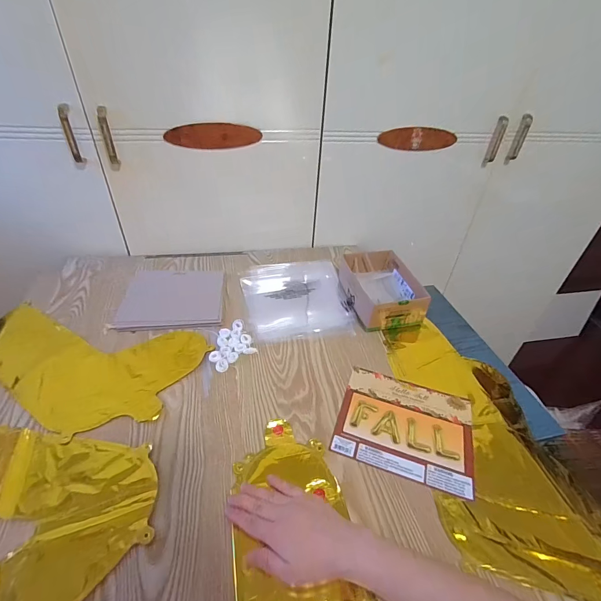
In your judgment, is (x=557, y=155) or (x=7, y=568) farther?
(x=557, y=155)

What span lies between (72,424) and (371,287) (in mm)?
586

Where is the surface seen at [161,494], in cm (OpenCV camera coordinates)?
(-17.2, 24.0, 41.5)

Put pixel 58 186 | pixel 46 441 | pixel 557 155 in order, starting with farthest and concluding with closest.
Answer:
1. pixel 557 155
2. pixel 58 186
3. pixel 46 441

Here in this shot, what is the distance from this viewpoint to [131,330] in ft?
2.07

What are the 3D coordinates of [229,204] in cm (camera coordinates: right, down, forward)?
(-17.0, -23.2, 80.7)

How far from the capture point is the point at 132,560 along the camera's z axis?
36.3 cm

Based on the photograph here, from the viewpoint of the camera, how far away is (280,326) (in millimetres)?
663

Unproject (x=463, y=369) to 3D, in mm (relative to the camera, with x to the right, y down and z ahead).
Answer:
(298, 126, 615)

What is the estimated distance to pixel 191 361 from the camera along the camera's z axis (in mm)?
579

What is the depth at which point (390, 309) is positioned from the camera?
634mm

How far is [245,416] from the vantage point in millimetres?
506

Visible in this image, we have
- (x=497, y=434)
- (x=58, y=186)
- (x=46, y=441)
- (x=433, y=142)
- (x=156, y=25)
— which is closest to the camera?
(x=46, y=441)

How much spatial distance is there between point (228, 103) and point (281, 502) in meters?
0.71

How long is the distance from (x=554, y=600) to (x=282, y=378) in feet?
1.35

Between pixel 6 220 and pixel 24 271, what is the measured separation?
0.463 feet

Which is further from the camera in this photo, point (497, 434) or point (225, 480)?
point (497, 434)

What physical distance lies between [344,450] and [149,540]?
25.6cm

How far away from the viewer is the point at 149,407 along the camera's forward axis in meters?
0.51

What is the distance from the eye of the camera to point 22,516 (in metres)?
0.39

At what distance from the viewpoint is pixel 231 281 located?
30.11 inches

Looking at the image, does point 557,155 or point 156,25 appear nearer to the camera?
point 156,25

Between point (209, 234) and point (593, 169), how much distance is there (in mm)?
1220
